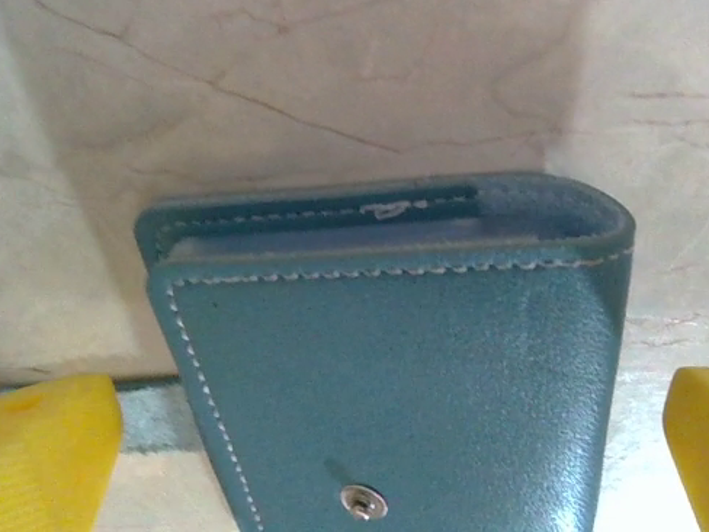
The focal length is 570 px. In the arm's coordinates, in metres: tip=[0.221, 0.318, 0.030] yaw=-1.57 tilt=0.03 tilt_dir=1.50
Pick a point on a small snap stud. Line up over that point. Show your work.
Small snap stud: pixel (362, 502)
Where the gripper would land: (390, 400)
Offset right in the picture ≈ -0.006 m
Offset up in the picture ≈ -0.028 m
Picture right, in the arm's axes = (cos(yaw), sin(yaw)) = (cos(-1.57), sin(-1.57)) = (0.001, -1.000)
Picture up, in the arm's axes = (-sin(yaw), cos(yaw)) = (1.000, 0.001)
Move = offset right × picture right + offset up × picture up = -0.006 × (0.001, -1.000) + (-0.028) × (1.000, 0.001) = (-0.028, 0.006) m
Target = tip + move = (0.221, 0.318) + (-0.028, 0.006) = (0.193, 0.324) m
Distance to move = √((-0.028)² + 0.006²) = 0.029 m
Already lined up (within 0.02 m)? 0.029 ≥ 0.02, so no
